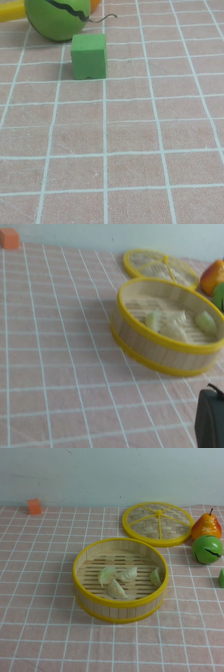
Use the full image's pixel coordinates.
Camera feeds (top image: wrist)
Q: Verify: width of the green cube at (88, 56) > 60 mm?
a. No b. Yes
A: a
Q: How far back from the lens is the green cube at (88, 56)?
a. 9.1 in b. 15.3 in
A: b
